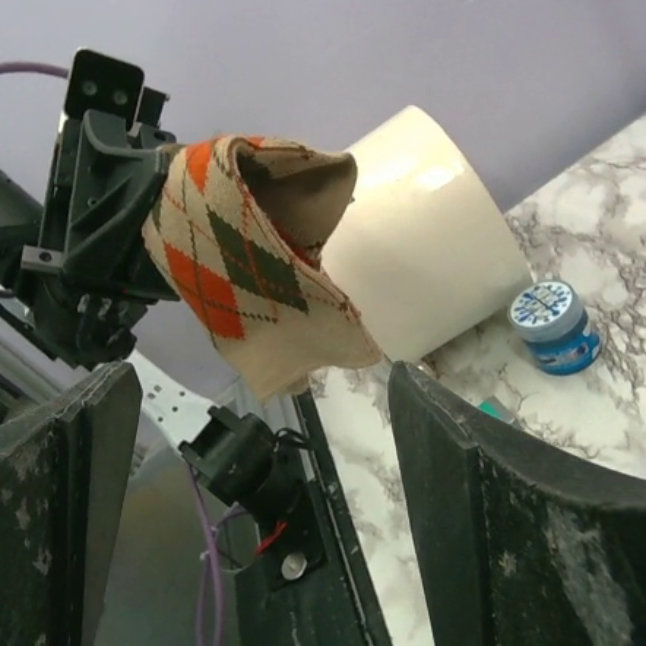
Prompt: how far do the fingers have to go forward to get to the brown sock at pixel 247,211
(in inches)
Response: 2.8 in from the fingertips.

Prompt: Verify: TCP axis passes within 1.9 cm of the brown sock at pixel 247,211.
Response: Yes

